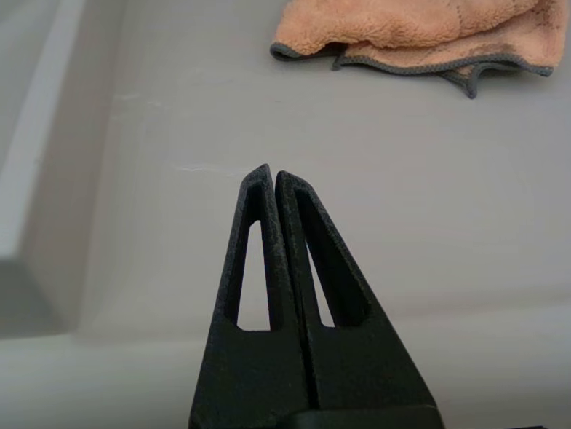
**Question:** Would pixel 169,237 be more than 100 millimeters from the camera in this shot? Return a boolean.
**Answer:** true

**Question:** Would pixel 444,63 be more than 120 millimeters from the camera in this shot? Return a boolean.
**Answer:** true

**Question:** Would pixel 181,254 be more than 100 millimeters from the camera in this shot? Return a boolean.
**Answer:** true

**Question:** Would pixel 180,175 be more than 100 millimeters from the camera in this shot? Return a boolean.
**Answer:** true

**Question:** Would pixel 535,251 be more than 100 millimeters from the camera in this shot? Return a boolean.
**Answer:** true

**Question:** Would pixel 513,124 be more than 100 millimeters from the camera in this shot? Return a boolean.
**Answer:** true

